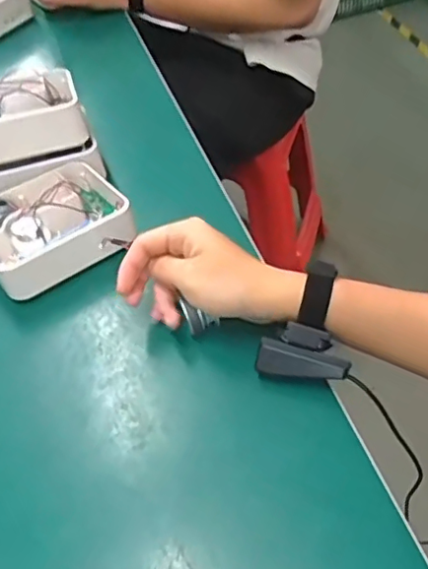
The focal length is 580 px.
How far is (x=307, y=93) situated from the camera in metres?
1.01

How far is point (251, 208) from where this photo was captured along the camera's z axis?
114.8cm

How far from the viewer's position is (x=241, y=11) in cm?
87.2

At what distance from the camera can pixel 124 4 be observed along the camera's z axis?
0.88 meters

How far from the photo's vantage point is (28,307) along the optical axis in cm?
54.1

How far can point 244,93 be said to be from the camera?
38.24 inches

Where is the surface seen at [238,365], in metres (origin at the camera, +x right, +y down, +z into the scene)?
(0.023, 0.067, 0.460)

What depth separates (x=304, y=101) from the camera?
1.01 meters

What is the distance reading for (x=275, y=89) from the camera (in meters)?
0.97

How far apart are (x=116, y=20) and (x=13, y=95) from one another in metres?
0.34

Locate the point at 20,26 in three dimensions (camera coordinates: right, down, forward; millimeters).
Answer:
(-252, -349, 878)

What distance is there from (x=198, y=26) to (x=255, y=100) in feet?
0.47

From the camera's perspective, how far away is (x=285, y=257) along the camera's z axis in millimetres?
1238

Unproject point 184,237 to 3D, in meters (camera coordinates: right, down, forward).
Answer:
(-0.018, -0.034, 0.455)
